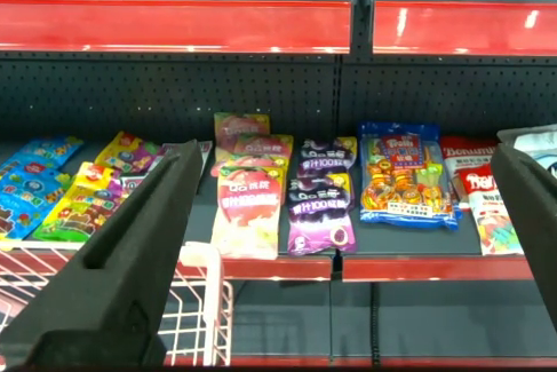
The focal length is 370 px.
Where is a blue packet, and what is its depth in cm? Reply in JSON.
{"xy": [406, 196], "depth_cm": 63.7}
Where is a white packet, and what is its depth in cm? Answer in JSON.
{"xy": [556, 149], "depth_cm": 69.5}
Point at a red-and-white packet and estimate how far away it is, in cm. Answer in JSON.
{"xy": [467, 152], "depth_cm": 73.0}
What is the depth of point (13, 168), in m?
0.680
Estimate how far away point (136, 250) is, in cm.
8.3
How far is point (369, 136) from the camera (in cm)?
72.1
